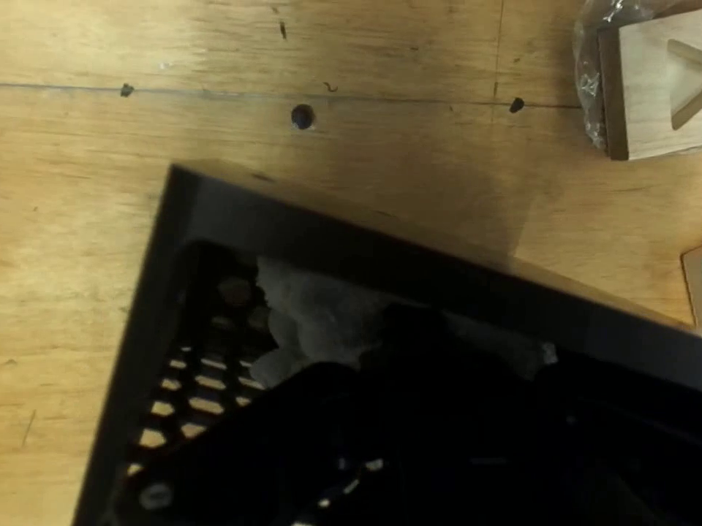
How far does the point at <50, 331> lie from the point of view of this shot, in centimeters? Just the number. 21.6
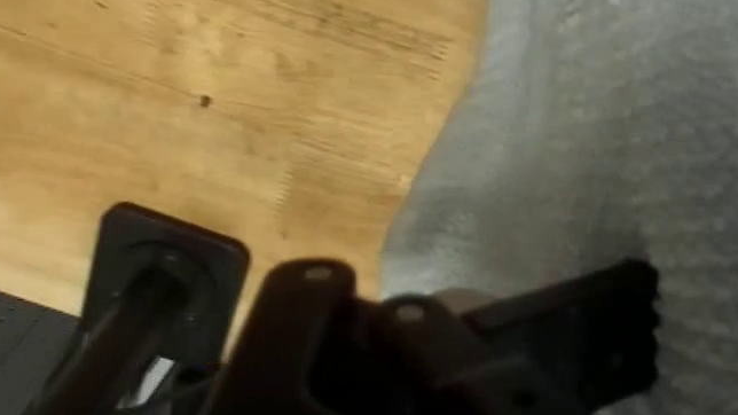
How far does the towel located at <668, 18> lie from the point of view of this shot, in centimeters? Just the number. 12.7
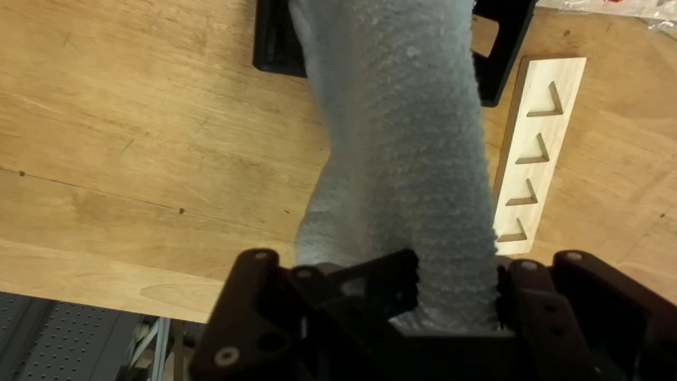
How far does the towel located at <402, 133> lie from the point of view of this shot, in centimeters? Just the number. 13.2
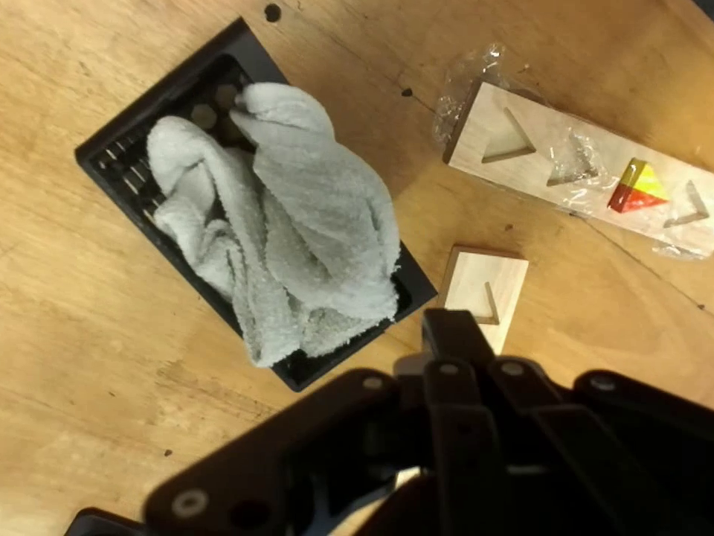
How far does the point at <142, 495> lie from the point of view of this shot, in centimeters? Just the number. 41.4
